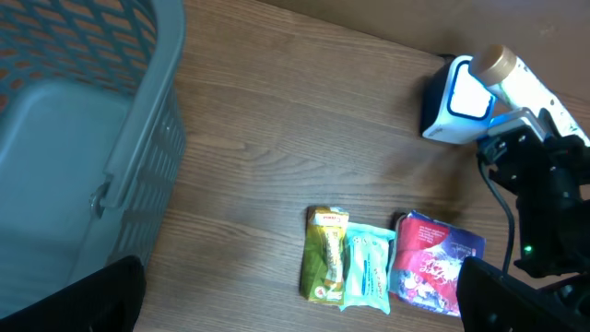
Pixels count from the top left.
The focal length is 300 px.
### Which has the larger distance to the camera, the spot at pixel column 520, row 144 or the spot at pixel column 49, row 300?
The spot at pixel column 520, row 144

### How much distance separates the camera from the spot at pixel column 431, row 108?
About 494 mm

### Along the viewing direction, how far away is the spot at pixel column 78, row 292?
About 70 mm

